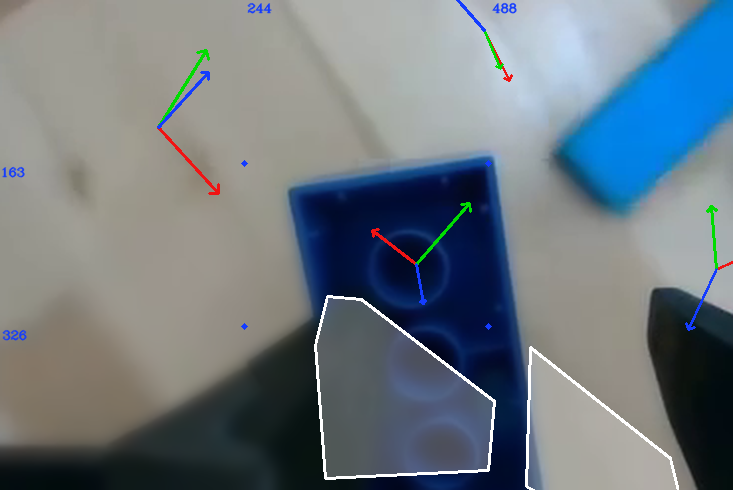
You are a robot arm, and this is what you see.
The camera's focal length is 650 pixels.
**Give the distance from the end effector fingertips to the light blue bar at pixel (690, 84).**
89 millimetres

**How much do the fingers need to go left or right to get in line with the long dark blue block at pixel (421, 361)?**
left by 18 millimetres

